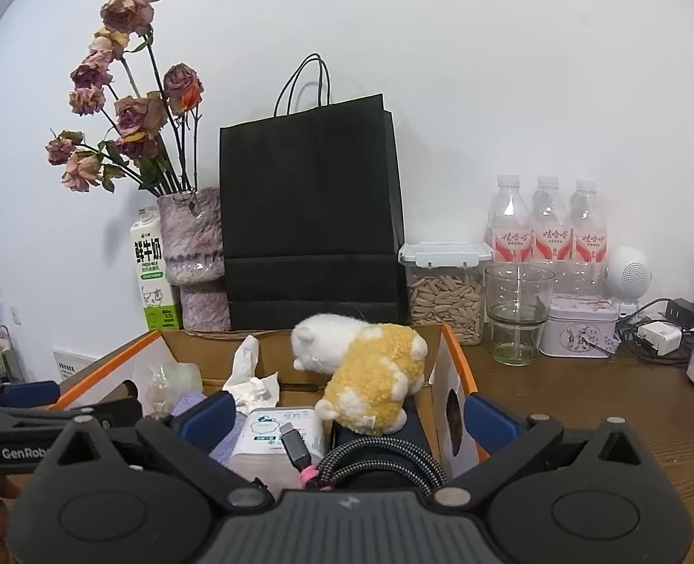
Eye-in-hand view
In this image, the depth of the plush toy at pixel (369,372) is roughly 230 mm.
Point (128,252) appears at a camera distance of 715 mm.
In this photo, of the wooden table at pixel (587,395) and the tin at pixel (579,329), the one closer to the camera is the wooden table.
Depth comparison of the pellet jar at pixel (445,287) and point (136,56): the farther is point (136,56).
Between point (116,339) and point (619,408), the lens is nearest to point (619,408).
Seen from the camera, point (373,255) lies at a depth of 440 mm.
